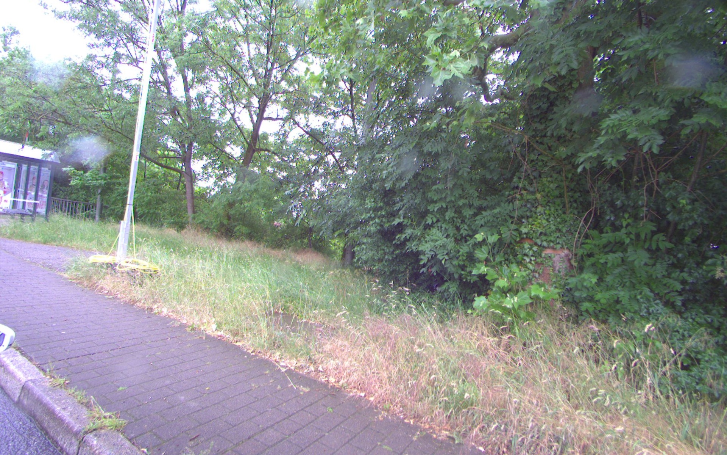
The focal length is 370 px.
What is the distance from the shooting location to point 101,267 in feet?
18.8

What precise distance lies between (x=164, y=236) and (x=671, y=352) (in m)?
14.5

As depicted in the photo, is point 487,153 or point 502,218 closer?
point 502,218

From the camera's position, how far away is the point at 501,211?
13.7 feet

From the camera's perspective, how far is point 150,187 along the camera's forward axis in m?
16.3

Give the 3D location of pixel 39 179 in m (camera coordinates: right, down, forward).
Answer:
(-11.73, -2.00, 13.46)

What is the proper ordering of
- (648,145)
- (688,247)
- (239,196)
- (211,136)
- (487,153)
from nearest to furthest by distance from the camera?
(648,145)
(688,247)
(487,153)
(239,196)
(211,136)

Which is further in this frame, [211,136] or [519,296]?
[211,136]

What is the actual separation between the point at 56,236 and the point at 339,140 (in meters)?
10.0

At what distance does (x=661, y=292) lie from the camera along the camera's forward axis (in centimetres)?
353

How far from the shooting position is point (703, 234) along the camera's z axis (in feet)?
11.2

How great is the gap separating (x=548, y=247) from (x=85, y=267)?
659 cm

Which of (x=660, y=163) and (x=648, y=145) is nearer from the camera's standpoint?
(x=648, y=145)

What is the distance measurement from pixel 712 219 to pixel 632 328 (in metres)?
1.13

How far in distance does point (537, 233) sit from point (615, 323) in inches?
44.2

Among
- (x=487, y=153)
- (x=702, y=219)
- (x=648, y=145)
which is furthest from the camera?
(x=487, y=153)

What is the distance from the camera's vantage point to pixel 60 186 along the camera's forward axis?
19565 millimetres

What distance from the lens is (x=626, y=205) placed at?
360 cm

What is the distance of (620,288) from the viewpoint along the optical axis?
370cm

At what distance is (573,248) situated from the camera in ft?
13.5

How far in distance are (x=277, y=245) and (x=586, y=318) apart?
1405 centimetres

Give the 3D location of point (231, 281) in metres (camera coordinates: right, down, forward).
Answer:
(-2.36, 0.74, 6.61)

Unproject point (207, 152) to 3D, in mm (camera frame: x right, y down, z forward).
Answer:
(-6951, -3584, 16466)
